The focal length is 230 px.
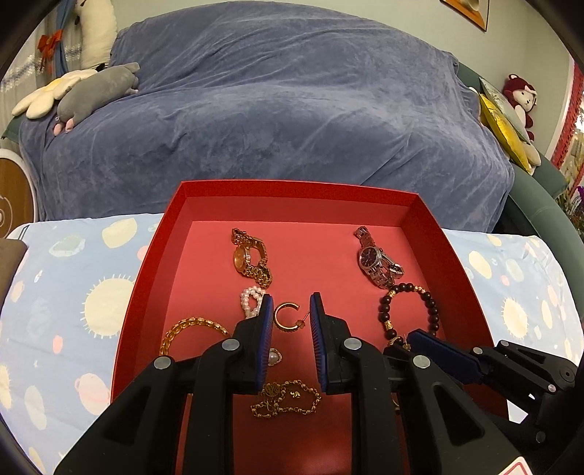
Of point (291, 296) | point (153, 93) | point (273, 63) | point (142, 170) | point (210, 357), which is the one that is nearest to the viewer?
point (210, 357)

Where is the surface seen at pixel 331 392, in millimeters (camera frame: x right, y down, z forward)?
(13, 51, 65)

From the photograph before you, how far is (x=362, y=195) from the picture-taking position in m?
0.210

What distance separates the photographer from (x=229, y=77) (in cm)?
69.0

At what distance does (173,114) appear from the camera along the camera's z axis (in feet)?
1.646

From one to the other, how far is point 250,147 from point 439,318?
57.0 cm

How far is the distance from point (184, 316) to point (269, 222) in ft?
0.401

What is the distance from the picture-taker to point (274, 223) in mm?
225

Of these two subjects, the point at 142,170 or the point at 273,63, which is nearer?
the point at 142,170

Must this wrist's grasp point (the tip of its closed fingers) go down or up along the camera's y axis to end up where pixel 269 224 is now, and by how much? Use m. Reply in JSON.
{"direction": "up", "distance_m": 0.056}

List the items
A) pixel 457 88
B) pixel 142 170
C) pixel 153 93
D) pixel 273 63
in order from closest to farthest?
pixel 142 170, pixel 153 93, pixel 273 63, pixel 457 88

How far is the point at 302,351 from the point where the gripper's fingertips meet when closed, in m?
0.043

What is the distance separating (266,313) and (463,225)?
3.107ft

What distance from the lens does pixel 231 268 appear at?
0.614ft

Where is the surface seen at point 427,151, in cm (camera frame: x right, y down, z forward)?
(43.7, -30.6, 59.8)

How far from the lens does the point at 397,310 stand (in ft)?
0.570

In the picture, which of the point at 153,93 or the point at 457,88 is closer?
the point at 153,93

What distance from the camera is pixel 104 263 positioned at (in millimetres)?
168

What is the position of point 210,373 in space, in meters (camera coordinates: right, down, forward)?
(-0.027, 0.042, 0.062)

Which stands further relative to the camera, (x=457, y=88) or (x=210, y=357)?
(x=457, y=88)

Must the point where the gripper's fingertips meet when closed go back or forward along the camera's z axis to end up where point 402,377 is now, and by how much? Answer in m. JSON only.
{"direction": "back", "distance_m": 0.066}

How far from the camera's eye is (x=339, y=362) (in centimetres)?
7.1

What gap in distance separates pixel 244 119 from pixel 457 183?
2.468 feet

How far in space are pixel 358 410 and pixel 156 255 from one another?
15.4 centimetres

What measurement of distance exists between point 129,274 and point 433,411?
23.0cm

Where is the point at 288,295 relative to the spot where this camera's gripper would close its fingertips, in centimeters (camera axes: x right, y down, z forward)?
(-0.4, 0.4, 4.5)

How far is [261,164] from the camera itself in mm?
588
